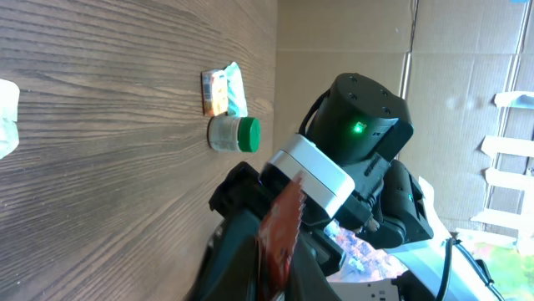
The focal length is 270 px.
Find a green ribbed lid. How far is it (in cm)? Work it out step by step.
Pixel: (249, 133)
Edge pixels: (249, 117), (249, 151)
Span in the image = 151 − 117 = 34 px
Real span ≈ 6.1 cm
Depth = focal length × real span / span in the image = 270 × 6.1 / 34 = 48.4 cm
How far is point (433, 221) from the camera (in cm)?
28.4
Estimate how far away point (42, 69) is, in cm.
21.4
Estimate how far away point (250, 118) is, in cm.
49.4
